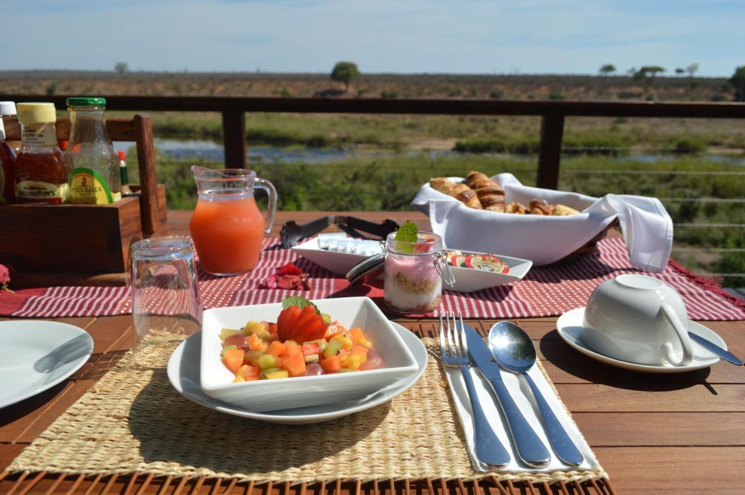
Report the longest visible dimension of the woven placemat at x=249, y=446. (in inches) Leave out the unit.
16.5
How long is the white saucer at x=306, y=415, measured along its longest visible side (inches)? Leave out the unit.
7.4
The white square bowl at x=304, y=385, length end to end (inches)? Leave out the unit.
6.2
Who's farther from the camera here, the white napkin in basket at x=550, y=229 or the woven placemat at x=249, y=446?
white napkin in basket
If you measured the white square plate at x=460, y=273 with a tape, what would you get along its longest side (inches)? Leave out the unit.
12.3
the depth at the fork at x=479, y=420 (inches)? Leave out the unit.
21.7
